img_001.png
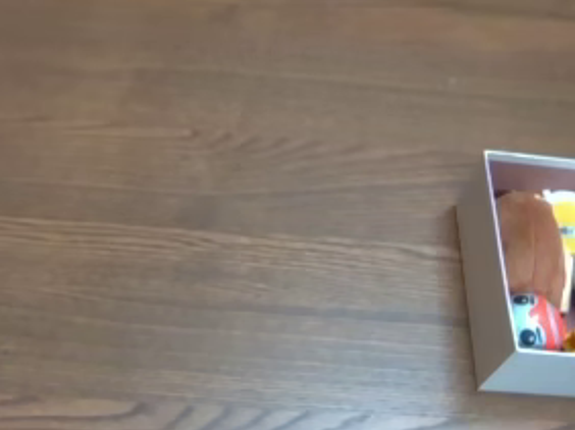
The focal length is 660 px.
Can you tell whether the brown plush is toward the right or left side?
Right
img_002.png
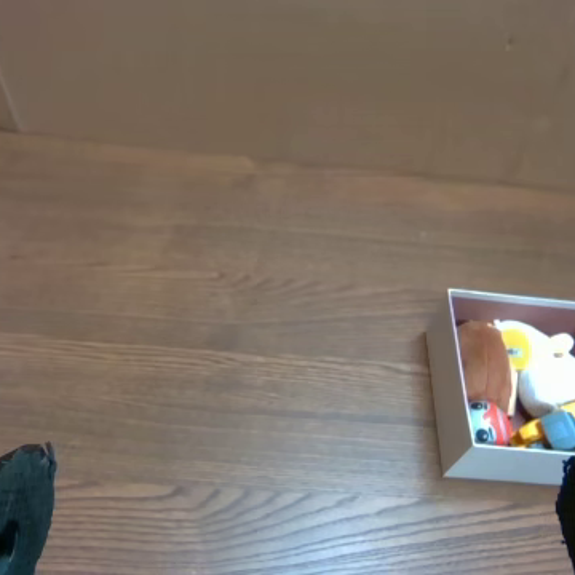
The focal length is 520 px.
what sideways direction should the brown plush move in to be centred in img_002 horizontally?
Left
